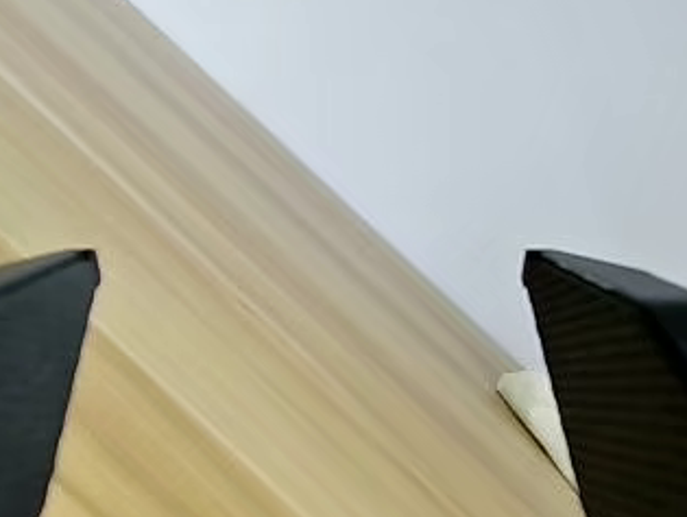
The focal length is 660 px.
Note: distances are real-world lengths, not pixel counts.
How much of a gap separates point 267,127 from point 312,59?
7.9cm

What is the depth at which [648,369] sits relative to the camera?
0.235 ft

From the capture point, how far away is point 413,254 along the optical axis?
69.1 centimetres

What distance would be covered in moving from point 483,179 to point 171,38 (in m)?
0.332

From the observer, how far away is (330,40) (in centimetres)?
61.4

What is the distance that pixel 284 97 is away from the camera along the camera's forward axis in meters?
0.635

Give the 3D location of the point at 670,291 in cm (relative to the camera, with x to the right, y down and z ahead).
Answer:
(3.4, 0.3, 7.6)

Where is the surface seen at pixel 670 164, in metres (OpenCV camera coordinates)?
(0.295, -0.088, 0.651)

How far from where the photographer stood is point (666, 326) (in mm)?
70

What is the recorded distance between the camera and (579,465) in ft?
0.293

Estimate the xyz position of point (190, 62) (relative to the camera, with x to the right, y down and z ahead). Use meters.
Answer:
(-0.147, -0.191, 0.619)

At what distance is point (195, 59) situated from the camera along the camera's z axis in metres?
0.622

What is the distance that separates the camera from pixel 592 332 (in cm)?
8.3

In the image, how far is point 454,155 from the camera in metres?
0.653
